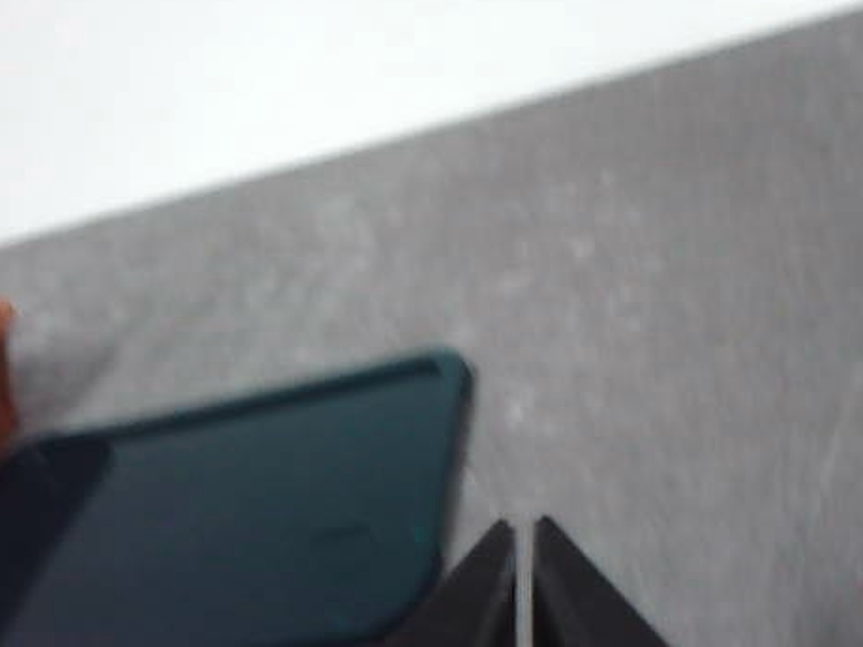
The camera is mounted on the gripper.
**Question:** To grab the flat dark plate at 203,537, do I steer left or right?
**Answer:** left

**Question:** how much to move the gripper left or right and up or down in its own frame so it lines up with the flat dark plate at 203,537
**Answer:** left by 0.133 m, down by 0.131 m

